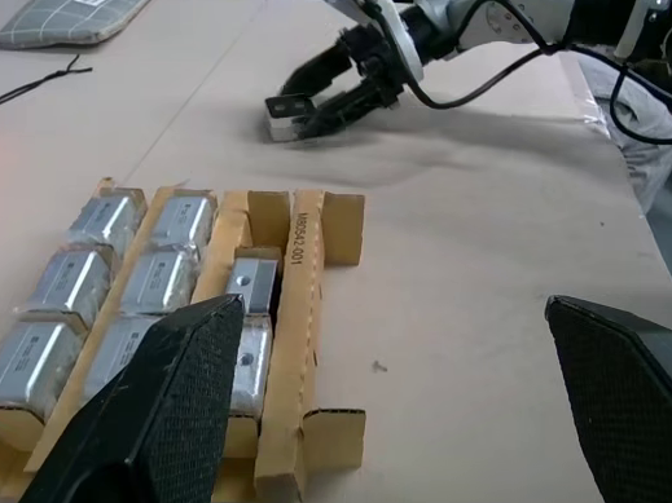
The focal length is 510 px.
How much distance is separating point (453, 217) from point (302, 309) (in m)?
0.154

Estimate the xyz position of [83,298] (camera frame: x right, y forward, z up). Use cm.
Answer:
(-12.1, 24.4, -2.3)

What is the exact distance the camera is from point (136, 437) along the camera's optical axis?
0.060 meters

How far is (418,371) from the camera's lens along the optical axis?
259 mm

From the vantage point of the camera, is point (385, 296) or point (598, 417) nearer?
point (598, 417)

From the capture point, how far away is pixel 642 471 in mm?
69

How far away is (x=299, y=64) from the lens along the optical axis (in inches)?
21.12

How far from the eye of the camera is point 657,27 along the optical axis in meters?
0.335

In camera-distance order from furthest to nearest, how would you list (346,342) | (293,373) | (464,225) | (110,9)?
(110,9) → (464,225) → (346,342) → (293,373)

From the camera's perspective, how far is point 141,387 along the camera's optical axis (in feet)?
0.221

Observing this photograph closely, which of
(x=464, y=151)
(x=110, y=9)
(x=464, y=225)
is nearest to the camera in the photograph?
(x=464, y=225)

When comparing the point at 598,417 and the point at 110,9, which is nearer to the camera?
the point at 598,417

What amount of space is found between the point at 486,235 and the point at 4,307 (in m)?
0.297

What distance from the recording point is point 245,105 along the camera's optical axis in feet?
1.543

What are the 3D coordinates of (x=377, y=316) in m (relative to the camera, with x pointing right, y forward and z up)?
(0.023, 0.287, -0.037)

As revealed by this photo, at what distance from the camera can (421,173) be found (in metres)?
0.392

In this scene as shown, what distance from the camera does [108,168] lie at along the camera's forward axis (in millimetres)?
397

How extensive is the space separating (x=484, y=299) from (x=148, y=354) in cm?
25.1

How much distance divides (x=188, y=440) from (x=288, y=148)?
1.195 ft

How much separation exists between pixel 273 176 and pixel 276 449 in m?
0.238

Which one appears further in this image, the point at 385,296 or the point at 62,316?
the point at 385,296

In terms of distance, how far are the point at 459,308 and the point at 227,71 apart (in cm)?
36.3

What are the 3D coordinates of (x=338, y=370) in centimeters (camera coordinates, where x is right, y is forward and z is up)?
(0.1, 25.9, -6.2)
